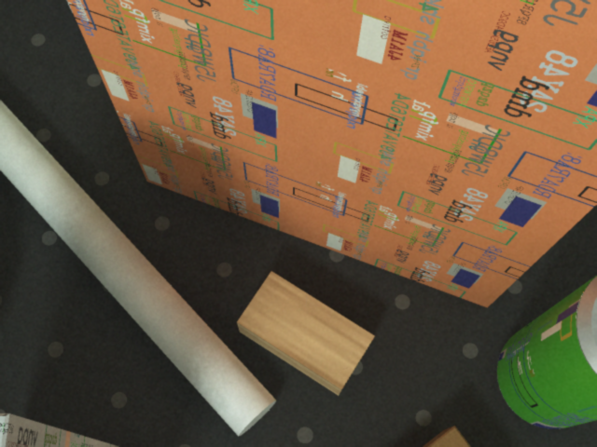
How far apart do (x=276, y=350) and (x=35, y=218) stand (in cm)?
15.1

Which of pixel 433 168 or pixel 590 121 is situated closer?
pixel 590 121

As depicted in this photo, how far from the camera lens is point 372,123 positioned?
0.297m

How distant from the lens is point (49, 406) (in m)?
0.432

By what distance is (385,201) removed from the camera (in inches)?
14.26

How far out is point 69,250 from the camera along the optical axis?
1.498ft

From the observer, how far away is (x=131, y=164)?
1.549ft

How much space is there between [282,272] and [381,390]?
0.263 feet

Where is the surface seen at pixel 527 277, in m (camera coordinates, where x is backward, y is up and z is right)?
(-0.455, -0.029, 0.122)

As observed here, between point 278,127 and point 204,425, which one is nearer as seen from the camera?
point 278,127

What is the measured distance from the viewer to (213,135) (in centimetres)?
36.6

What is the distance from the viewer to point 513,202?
0.315 m

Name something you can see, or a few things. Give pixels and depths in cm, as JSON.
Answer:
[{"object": "block", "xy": [304, 332], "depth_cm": 41.9}]

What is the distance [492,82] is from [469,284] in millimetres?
195

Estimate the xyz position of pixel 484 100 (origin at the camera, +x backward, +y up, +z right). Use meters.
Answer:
(-0.255, 0.037, 0.055)

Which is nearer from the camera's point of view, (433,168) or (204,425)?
(433,168)

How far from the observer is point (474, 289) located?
1.405 feet

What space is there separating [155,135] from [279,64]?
0.126m
